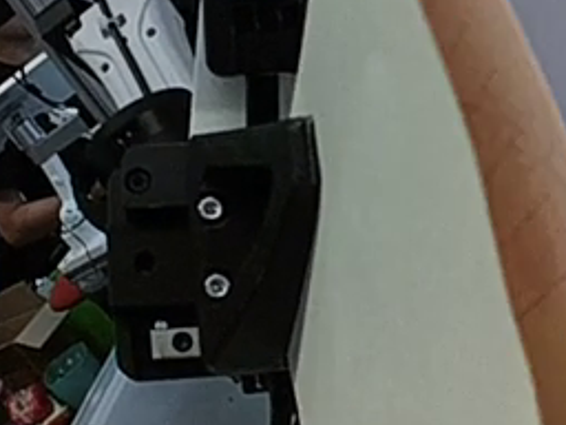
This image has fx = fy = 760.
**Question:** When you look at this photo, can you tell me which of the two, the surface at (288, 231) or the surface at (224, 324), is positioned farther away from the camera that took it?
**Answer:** The surface at (224, 324)

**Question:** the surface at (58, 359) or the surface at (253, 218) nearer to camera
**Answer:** The surface at (253, 218)

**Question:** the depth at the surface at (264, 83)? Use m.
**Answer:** Approximately 0.245 m

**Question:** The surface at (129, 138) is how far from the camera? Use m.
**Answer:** Approximately 0.302 m

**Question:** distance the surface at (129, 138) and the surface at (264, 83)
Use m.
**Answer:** Approximately 0.081 m

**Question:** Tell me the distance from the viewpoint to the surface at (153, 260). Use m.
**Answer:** Approximately 0.224 m

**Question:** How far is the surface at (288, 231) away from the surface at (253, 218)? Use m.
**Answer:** Approximately 0.045 m

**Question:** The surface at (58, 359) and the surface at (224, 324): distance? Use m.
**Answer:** Approximately 2.787 m

